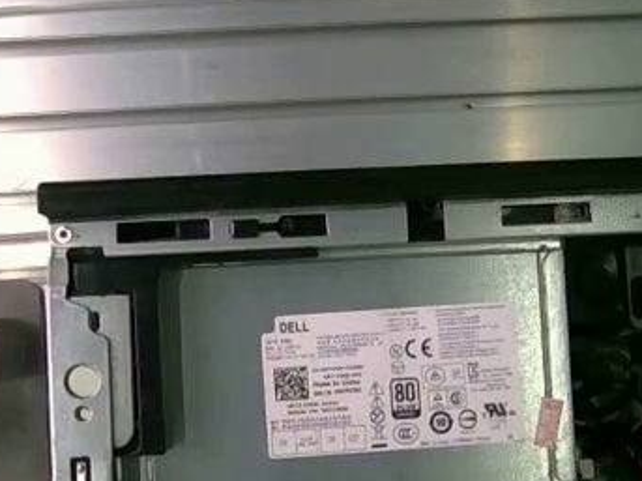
- camera range to the point at <427, 317>: 0.225 m
- real distance the point at <427, 317> to the point at <75, 459>: 0.110 m
- camera range to the point at <73, 199>: 0.207 m
